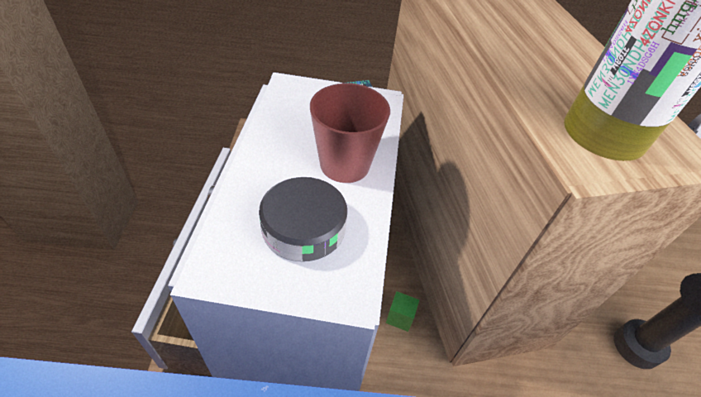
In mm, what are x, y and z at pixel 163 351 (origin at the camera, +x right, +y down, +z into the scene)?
(-239, 195, 550)

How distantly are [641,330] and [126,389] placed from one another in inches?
27.92

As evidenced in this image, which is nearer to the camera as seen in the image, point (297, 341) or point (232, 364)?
point (297, 341)

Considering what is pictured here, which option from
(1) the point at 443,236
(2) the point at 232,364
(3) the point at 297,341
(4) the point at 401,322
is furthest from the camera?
(4) the point at 401,322

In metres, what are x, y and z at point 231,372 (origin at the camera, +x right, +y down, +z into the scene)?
(-0.144, 0.211, 0.524)

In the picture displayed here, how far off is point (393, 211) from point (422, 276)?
15.5 cm

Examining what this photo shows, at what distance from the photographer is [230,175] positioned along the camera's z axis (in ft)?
1.566

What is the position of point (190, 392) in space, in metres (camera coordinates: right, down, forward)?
(-0.076, 0.092, 0.205)

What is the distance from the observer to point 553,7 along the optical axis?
1.876ft

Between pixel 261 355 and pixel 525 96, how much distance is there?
38.5 centimetres

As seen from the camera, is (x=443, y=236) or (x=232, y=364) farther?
(x=443, y=236)

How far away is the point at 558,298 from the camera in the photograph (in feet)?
1.691

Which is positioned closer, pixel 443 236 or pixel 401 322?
pixel 443 236

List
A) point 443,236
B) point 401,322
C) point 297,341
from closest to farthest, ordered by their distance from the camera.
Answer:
point 297,341
point 443,236
point 401,322

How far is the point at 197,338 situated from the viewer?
454mm

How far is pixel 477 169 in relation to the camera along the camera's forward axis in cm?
49.8

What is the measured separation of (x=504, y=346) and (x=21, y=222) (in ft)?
6.099

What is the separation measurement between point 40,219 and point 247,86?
133.0 centimetres

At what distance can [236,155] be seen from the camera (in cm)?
49.9

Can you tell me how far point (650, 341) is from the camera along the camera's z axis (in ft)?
2.080

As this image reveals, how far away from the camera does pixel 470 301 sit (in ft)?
1.813

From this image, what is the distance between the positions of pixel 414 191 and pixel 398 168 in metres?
0.085

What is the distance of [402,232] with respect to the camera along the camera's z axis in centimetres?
79.8
